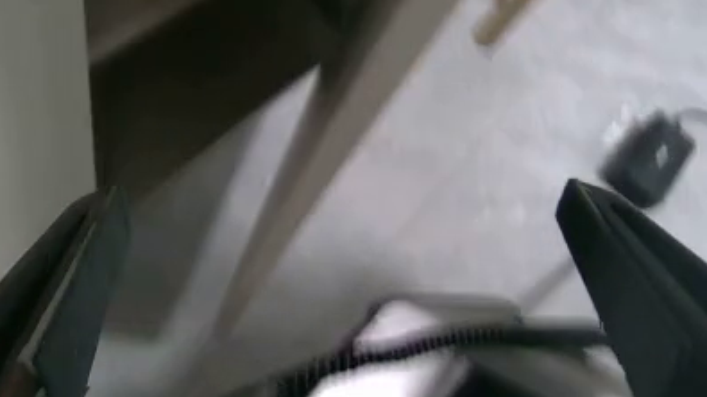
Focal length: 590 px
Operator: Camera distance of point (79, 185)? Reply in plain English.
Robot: Looks like 413 mm.
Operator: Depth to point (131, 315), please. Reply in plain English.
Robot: 668 mm, roughly.
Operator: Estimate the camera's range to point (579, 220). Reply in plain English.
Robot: 125 mm or so.
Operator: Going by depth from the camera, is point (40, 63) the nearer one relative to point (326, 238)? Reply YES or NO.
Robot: YES
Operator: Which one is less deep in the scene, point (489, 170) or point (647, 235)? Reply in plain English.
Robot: Pretty sure it's point (647, 235).
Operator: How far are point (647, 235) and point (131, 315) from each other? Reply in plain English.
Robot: It's about 655 mm.
